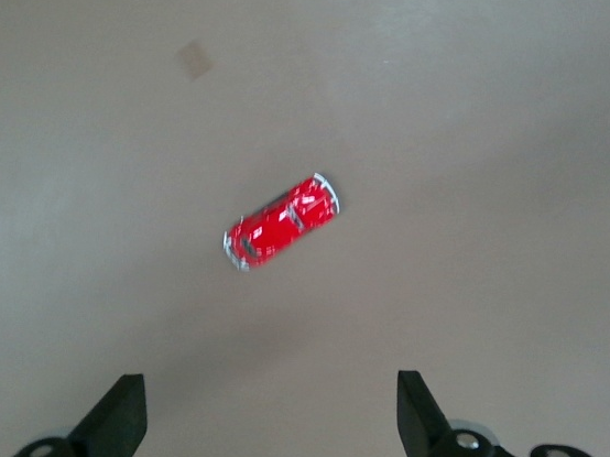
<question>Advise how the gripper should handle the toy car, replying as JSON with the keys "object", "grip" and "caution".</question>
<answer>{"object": "red toy car", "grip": "close the fingers across its two long sides", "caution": "use light force, as it may roll on its wheels"}</answer>
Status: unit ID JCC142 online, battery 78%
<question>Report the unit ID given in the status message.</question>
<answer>The unit ID is JCC142.</answer>
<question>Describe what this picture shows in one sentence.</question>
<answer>A small red toy car with white or silvery ends sits on a plain greyish-beige surface, with two black gripper fingers at the bottom edge.</answer>
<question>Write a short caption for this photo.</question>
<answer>Red toy car below a gripper</answer>
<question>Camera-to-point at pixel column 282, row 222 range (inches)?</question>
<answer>approx. 15.8 inches</answer>
